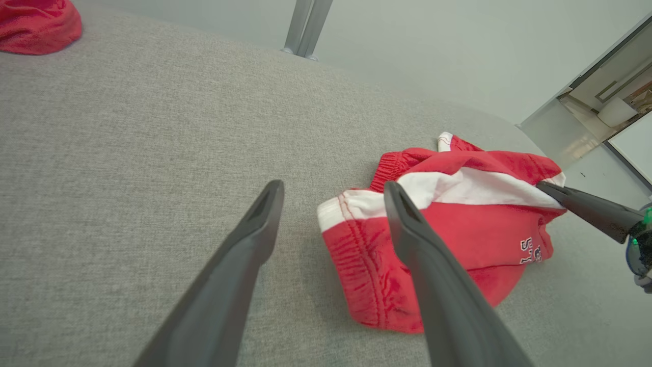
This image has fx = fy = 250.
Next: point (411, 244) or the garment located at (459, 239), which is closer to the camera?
Point (411, 244)
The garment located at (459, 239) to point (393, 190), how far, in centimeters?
12.6 centimeters
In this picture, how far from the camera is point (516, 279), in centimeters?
21.5 centimeters
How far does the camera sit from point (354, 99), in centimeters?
31.9 centimeters
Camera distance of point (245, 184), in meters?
0.177 meters
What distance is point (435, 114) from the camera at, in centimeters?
39.4 centimeters
